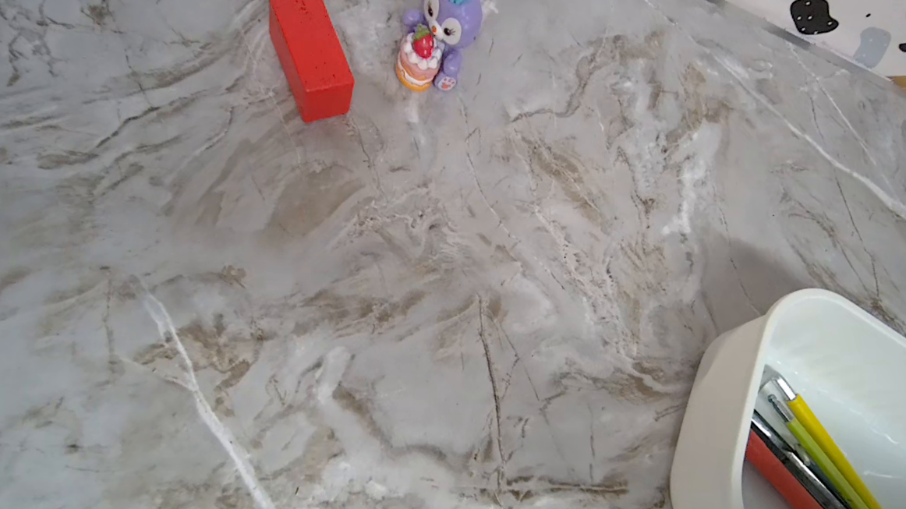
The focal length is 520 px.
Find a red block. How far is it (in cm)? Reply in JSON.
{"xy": [310, 53], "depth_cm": 28.5}
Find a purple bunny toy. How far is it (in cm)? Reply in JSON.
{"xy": [447, 11], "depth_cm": 29.2}
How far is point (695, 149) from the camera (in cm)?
38.1
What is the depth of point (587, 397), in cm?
31.6
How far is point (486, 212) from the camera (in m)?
0.33
